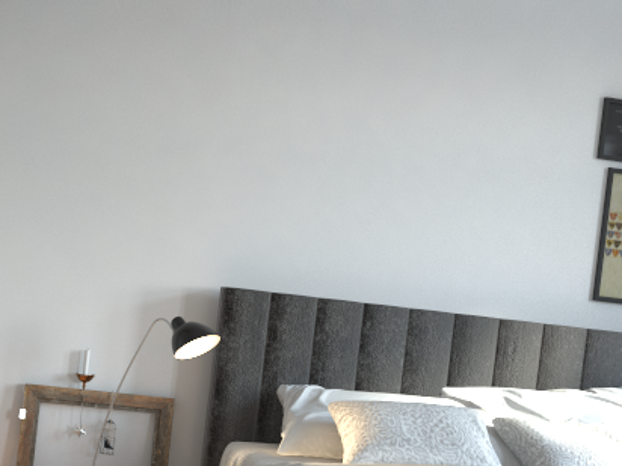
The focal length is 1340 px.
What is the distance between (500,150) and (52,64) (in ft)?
5.45

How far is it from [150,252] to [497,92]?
142 cm

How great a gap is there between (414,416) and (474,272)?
0.99 metres

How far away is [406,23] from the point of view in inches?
196

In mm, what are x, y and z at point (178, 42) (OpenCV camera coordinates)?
(-470, -672, 4806)

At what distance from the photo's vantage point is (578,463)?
4.15 m

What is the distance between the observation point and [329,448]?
167 inches

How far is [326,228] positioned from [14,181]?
113cm

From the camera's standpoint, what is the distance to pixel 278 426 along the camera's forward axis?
15.3 ft

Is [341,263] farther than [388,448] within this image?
Yes

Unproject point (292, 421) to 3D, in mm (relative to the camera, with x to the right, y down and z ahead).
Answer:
(-62, 618, 4354)

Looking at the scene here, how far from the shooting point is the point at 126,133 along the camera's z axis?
4758 millimetres

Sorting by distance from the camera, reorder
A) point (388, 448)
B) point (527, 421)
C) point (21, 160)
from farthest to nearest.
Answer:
point (21, 160) > point (527, 421) > point (388, 448)

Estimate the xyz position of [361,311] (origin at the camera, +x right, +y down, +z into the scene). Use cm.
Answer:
(18, 28, 474)

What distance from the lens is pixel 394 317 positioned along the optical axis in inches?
187

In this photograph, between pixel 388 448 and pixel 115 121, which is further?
pixel 115 121

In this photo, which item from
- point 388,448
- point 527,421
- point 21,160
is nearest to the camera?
point 388,448

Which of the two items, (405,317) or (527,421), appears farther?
(405,317)

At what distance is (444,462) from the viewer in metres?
4.03

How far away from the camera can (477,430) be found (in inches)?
165

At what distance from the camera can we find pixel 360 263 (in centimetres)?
491

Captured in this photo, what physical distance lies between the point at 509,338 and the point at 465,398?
34cm

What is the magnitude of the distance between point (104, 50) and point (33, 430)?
136 cm
